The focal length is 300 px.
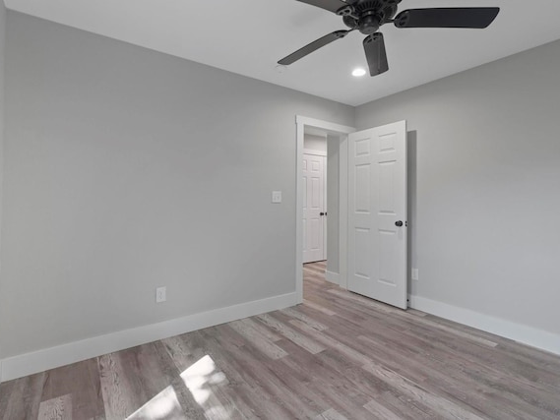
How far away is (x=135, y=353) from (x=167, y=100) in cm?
207

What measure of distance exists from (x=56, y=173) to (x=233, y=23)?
5.44 feet

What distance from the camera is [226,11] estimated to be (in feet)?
6.50

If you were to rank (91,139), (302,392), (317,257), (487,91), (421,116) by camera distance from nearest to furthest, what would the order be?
1. (302,392)
2. (91,139)
3. (487,91)
4. (421,116)
5. (317,257)

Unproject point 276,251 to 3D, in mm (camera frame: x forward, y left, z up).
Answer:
(3230, 45, -451)

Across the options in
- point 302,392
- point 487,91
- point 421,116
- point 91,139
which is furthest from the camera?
point 421,116

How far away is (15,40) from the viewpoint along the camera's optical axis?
1.94 metres

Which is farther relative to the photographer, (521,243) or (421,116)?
(421,116)

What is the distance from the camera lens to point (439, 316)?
3061 mm

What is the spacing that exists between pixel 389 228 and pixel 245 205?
1.65 m

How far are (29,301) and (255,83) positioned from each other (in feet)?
8.70

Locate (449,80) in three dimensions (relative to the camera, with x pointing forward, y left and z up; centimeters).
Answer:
(301, -170, 131)

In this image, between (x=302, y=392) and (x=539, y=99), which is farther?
(x=539, y=99)

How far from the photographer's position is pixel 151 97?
8.07 feet

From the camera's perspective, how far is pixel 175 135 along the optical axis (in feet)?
8.47

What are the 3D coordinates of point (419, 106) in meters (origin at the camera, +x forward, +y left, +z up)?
(3.26, -1.53, 1.13)

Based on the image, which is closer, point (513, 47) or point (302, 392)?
point (302, 392)

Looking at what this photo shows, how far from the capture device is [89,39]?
220cm

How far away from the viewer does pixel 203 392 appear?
5.92 feet

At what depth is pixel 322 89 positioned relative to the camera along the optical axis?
3.34 metres

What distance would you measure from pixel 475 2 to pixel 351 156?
2.03m

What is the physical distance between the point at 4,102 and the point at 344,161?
3.36m

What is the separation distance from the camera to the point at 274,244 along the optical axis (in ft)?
10.5
